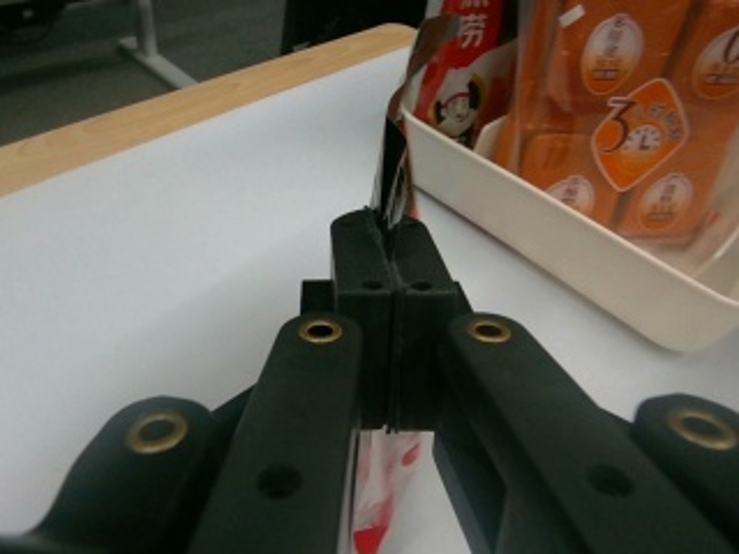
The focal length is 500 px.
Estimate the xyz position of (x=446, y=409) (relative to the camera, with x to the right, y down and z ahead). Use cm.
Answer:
(1.3, 2.3, 8.6)

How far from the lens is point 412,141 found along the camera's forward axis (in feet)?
1.024

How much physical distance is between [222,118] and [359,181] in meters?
0.114

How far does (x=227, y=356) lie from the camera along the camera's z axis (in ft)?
0.755

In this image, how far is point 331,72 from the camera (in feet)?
1.477

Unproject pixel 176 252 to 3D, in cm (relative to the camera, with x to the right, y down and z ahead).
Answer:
(-10.5, -1.3, 26.6)

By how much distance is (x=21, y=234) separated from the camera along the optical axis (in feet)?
0.835

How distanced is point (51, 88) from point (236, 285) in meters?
1.607

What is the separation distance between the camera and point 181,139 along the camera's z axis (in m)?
0.333

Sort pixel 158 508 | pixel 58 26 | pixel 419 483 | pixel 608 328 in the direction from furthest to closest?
pixel 58 26 > pixel 608 328 > pixel 419 483 > pixel 158 508

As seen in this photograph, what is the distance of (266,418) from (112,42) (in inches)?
80.70

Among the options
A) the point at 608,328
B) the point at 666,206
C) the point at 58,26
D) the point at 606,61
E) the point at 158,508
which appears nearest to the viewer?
the point at 158,508

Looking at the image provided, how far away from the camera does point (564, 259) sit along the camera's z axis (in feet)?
0.932

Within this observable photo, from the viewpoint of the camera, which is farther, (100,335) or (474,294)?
(474,294)

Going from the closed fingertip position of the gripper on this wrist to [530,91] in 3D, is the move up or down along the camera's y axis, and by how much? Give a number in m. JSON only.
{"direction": "up", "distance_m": 0.091}

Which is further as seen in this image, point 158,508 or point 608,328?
point 608,328

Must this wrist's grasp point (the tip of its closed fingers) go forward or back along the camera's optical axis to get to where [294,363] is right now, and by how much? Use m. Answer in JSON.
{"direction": "back", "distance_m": 0.038}

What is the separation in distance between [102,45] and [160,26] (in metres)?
0.244

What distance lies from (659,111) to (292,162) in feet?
0.714

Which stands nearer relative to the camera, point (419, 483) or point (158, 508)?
point (158, 508)

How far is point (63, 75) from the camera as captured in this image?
152.2cm

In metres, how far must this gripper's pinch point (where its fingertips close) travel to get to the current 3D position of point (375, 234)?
0.008

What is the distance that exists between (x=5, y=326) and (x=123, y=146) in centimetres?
16.1

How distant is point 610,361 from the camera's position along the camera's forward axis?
271 mm

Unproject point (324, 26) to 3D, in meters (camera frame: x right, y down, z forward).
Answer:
(-0.126, -0.694, 1.380)

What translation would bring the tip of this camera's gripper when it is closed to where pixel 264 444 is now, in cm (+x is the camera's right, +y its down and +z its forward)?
(-1.0, 2.3, -5.2)

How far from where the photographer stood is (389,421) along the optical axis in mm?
92
